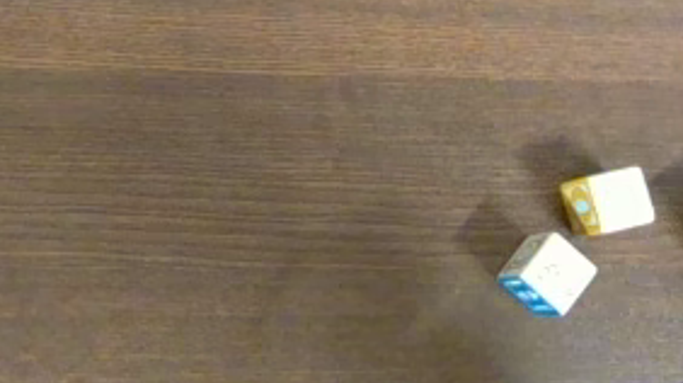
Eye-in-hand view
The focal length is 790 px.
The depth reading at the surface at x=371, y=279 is 420 mm.
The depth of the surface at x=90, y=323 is 386 mm.
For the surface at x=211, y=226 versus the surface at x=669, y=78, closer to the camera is the surface at x=211, y=226.
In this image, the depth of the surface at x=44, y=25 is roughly 405 mm.
